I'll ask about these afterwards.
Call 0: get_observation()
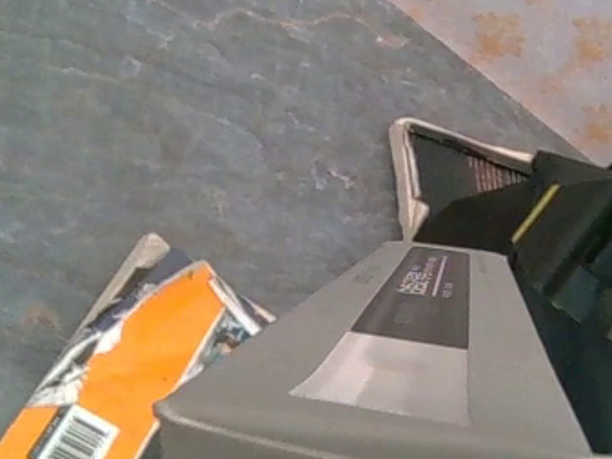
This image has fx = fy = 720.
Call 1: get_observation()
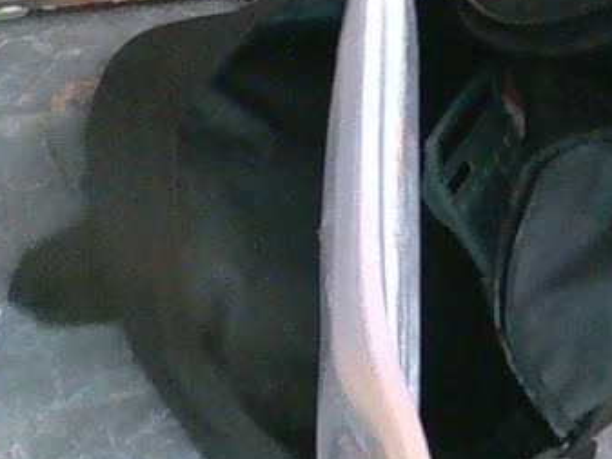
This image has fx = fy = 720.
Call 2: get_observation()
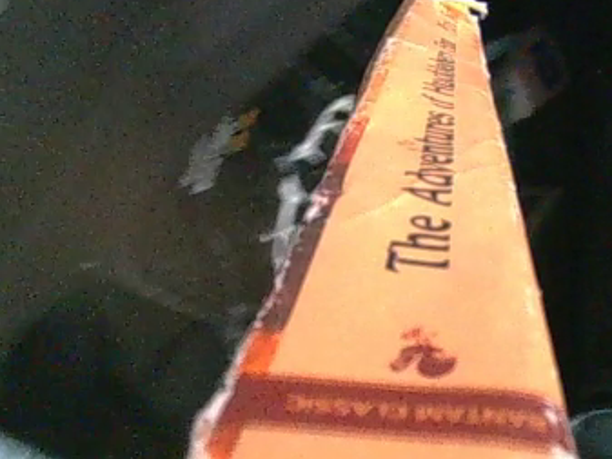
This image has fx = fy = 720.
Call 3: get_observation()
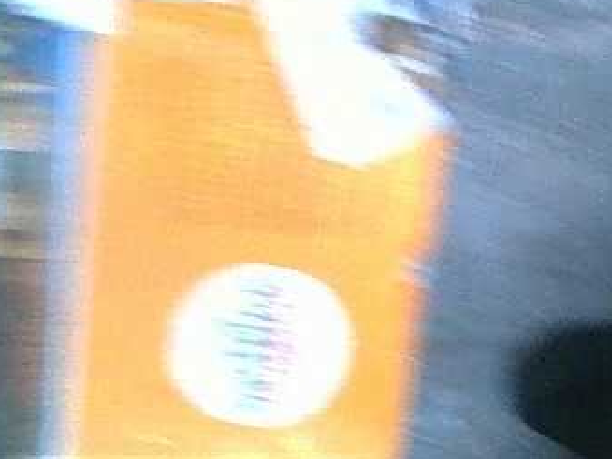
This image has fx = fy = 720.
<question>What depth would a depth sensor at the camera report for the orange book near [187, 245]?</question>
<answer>Depth: 8.3 in.</answer>
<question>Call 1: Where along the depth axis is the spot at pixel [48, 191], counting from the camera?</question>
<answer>Depth: 13.9 in.</answer>
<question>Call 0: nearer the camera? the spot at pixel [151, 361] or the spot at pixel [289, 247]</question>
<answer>the spot at pixel [151, 361]</answer>
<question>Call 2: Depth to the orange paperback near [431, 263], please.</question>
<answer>Its depth is about 2.7 in.</answer>
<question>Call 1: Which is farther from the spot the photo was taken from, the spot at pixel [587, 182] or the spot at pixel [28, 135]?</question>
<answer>The spot at pixel [28, 135].</answer>
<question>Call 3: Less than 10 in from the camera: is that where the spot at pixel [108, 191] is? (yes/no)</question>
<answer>yes</answer>
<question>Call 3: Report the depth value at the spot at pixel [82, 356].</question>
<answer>Estimated at 8.2 in.</answer>
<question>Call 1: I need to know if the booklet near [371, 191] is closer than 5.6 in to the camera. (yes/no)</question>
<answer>yes</answer>
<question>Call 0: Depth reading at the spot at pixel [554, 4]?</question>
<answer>Somewhere near 24.6 in.</answer>
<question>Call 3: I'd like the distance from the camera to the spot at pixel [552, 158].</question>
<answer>Looks like 9.5 in.</answer>
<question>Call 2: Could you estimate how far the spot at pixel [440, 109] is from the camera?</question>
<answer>About 4.1 in from the camera.</answer>
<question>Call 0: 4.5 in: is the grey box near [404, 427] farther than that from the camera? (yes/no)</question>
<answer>no</answer>
